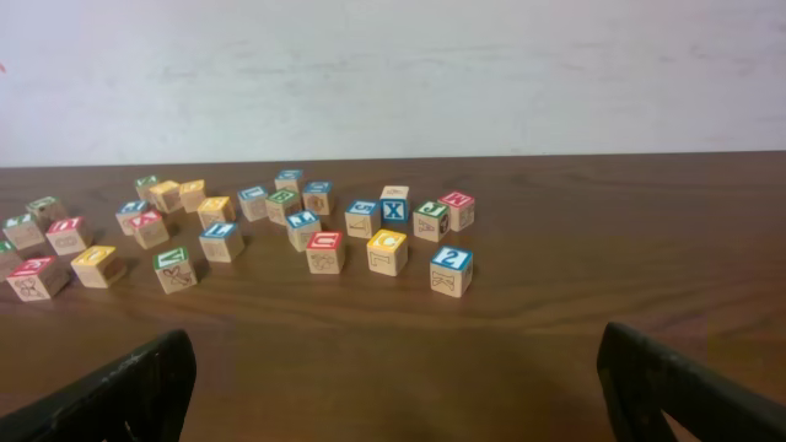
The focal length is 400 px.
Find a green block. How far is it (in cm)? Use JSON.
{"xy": [173, 257], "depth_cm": 37.7}
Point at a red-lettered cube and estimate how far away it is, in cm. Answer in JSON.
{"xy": [326, 243], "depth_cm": 37.8}
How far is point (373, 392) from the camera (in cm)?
27.4
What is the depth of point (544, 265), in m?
0.38
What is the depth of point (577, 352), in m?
0.29
